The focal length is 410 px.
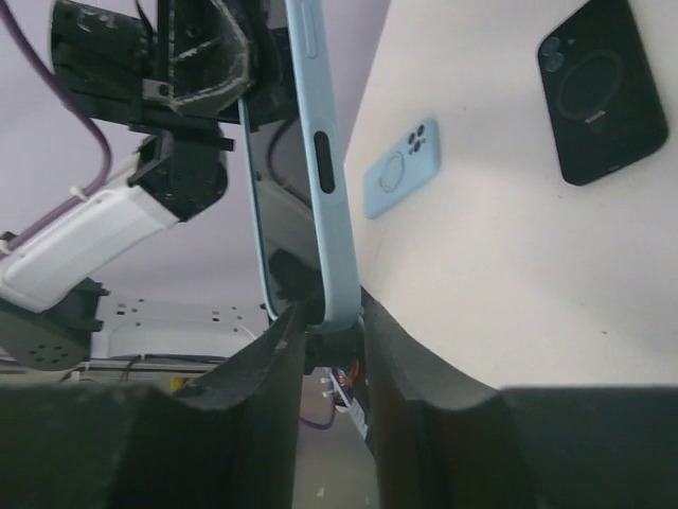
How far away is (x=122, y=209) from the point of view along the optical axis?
1.107 feet

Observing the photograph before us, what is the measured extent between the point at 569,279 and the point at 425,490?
311 mm

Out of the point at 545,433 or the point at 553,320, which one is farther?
the point at 553,320

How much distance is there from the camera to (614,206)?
302 mm

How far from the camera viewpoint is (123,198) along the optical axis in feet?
1.086

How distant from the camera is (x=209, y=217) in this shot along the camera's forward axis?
0.789m

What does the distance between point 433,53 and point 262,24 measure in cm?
46.2

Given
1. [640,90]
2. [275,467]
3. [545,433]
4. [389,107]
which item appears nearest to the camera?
[545,433]

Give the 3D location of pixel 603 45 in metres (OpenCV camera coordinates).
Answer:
(0.207, -0.169, 0.322)

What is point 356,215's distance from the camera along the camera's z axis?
2.218ft

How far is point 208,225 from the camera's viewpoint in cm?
79.4

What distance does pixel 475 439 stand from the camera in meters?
0.044

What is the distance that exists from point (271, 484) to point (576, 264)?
31.8cm

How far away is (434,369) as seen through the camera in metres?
0.085

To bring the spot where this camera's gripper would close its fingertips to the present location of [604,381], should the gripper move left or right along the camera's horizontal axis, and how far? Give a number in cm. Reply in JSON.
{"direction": "right", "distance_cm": 18.9}

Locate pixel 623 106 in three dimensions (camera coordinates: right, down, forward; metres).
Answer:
(0.208, -0.113, 0.300)

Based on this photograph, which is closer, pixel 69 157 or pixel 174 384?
pixel 69 157

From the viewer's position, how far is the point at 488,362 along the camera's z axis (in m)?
0.386

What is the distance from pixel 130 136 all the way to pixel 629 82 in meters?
0.680

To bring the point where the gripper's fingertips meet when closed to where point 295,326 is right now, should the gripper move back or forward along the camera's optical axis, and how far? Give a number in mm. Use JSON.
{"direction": "back", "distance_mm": 30}

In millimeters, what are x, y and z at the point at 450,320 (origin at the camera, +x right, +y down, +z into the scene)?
(118, 64, 440)

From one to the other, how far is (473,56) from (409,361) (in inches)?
18.87

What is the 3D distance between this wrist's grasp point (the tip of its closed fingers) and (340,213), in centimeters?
4.0

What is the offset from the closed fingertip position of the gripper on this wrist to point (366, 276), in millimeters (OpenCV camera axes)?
(40, 6, 470)

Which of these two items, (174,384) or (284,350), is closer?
(284,350)

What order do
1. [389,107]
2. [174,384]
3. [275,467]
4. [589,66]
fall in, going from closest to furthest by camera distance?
[275,467] → [589,66] → [389,107] → [174,384]

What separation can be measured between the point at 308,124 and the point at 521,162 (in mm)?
326
